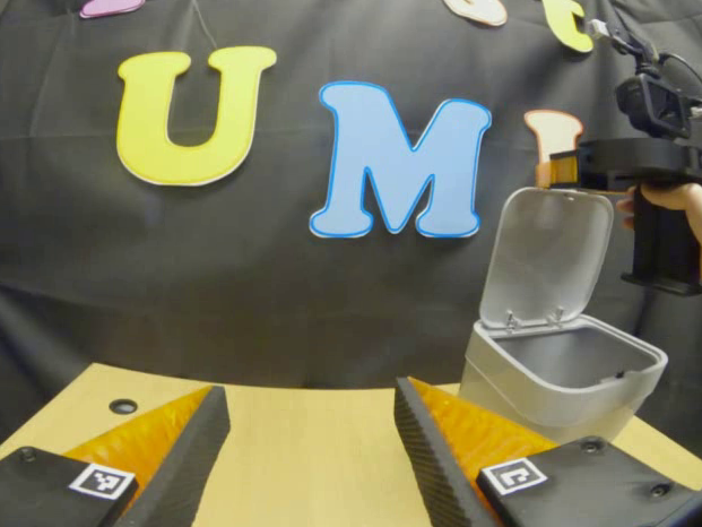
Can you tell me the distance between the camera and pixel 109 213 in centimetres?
57.2

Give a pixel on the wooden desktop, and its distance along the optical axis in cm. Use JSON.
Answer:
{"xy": [309, 480], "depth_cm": 45.3}

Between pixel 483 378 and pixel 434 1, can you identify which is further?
pixel 434 1

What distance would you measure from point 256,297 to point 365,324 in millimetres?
225

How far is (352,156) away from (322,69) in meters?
0.20

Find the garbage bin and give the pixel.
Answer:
(564,369)

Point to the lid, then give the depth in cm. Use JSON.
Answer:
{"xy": [548, 256], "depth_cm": 43.7}

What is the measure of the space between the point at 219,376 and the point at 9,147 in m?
0.75

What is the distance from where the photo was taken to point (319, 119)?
599 millimetres

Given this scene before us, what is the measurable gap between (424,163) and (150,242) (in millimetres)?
538

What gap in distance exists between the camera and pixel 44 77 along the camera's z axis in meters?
0.46

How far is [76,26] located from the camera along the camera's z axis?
0.45 m

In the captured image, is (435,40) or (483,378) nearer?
(483,378)

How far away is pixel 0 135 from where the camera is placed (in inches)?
18.40

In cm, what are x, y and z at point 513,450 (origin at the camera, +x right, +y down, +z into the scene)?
(5.2, 6.7, 9.0)

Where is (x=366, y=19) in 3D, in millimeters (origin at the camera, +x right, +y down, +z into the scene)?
(51, -536, 559)

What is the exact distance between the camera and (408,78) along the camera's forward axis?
602 millimetres

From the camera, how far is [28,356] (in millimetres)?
605

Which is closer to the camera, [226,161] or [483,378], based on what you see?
[483,378]

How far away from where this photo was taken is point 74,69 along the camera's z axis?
480 mm
